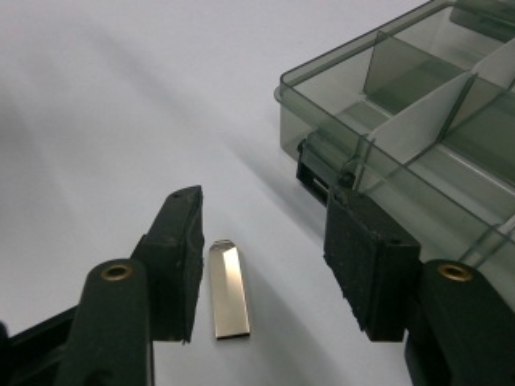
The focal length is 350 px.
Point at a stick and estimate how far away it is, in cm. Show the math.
Pixel: (230, 287)
Edge pixels: (223, 240), (232, 336)
Apparent size = √((232 − 223)² + (336 − 240)²) = 96 px
True size ≈ 3.7 cm
Depth = focal length × true size ÷ apparent size = 350 × 3.7 ÷ 96 = 13.5 cm
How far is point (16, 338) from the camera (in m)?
0.06
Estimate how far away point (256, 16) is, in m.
0.27
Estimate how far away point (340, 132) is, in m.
0.13
